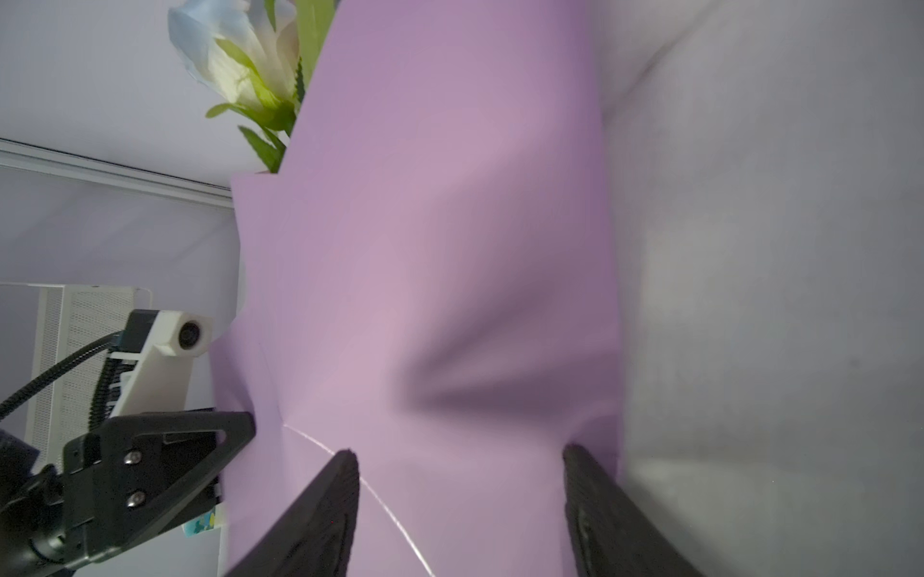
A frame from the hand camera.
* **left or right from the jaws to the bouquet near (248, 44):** Left.
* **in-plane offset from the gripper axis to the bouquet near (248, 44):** Left 9.1 centimetres / up 11.1 centimetres.
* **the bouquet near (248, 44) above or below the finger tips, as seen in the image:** Above.
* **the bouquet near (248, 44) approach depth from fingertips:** 11.4 centimetres.
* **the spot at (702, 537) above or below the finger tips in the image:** Below.
